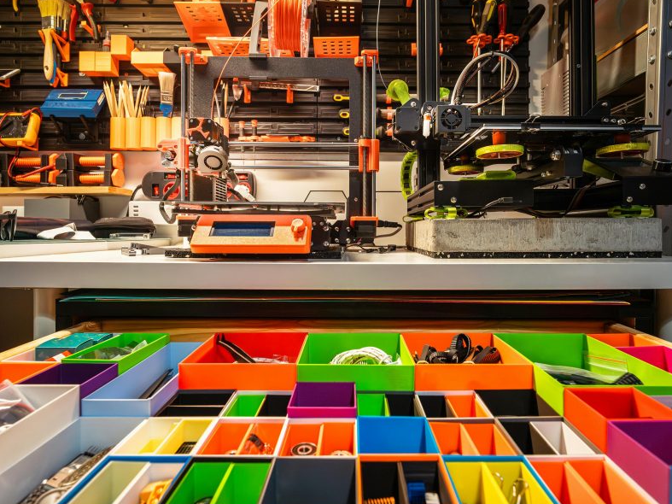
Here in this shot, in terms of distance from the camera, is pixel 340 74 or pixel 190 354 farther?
pixel 340 74

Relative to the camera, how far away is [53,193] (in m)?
2.71

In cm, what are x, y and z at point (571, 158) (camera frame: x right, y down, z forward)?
(64, -25, 109)

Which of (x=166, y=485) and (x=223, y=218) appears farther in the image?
(x=223, y=218)

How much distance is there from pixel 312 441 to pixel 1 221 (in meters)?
1.33

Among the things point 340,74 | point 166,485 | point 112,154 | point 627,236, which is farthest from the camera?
point 112,154

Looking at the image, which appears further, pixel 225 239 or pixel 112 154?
pixel 112 154

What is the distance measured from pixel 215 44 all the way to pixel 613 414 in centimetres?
243

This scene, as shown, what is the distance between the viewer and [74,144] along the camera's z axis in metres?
2.99

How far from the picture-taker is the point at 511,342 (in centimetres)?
96

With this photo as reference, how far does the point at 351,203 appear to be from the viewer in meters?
1.59

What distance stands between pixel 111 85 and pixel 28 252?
229 cm

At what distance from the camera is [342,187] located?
9.34ft

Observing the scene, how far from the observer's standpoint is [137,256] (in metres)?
1.16

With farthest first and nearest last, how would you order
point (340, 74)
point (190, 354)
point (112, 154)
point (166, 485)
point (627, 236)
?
1. point (112, 154)
2. point (340, 74)
3. point (627, 236)
4. point (190, 354)
5. point (166, 485)

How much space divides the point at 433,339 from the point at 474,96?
8.10ft

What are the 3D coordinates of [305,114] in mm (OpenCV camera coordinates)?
(-231, -1021, 2949)

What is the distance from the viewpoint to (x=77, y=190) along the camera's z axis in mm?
2652

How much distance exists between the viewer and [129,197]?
2.97 metres

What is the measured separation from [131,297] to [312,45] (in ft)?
7.39

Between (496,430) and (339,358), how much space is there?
1.24 ft

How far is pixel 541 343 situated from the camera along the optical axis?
0.96 meters

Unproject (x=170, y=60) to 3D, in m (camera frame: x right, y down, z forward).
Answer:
(-0.59, -0.69, 1.41)
